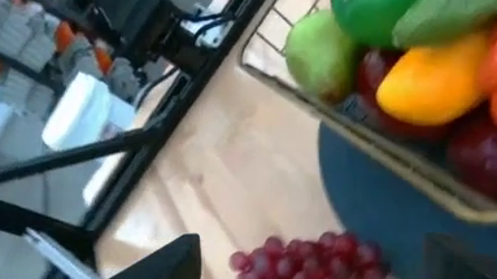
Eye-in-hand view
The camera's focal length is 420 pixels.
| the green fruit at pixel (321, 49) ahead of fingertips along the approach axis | 247 millimeters |
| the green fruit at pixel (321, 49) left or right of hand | Right |
